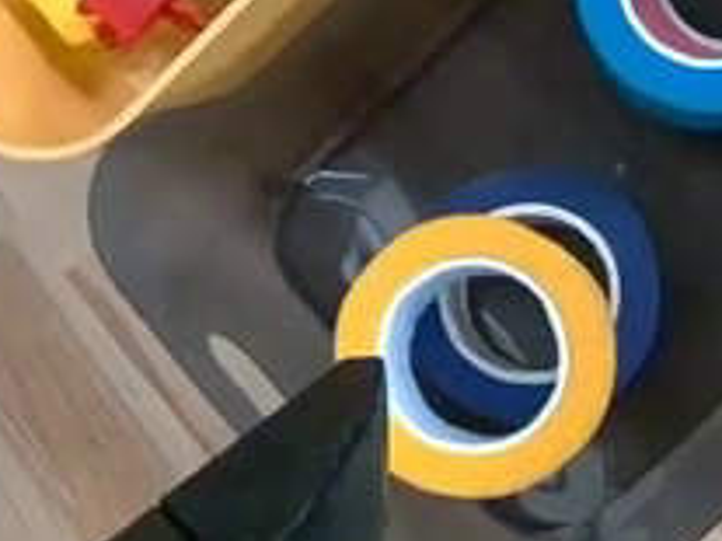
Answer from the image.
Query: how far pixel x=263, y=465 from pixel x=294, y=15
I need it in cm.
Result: 18.8 cm.
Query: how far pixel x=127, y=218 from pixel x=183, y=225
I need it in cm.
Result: 8.0 cm.
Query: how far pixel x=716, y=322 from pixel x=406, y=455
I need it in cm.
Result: 9.1 cm.
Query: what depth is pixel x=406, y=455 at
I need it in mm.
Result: 247 mm.
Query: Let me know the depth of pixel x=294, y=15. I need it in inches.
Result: 10.1 in.
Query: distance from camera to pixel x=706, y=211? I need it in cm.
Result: 28.3 cm.
